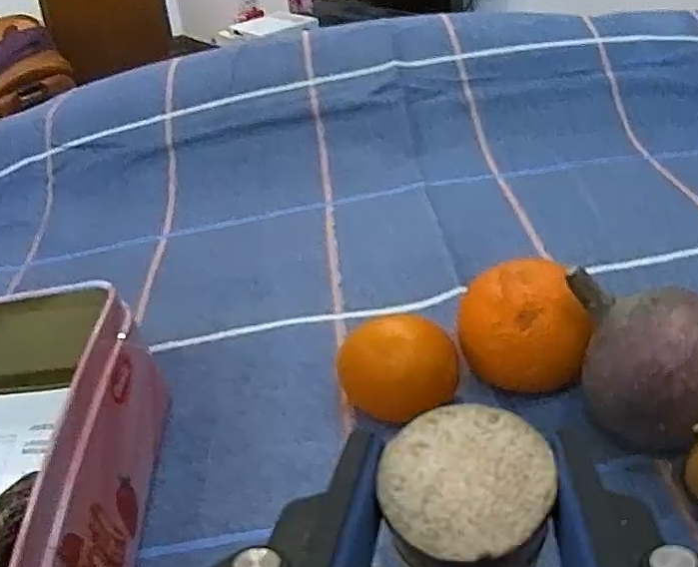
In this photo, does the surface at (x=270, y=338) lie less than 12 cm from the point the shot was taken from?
no
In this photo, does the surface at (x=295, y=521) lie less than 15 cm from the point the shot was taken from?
yes
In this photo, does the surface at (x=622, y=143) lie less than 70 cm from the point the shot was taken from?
yes
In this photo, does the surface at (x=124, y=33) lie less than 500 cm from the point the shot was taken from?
yes
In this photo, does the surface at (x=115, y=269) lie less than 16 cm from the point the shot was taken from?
no
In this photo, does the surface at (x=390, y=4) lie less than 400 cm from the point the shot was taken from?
yes
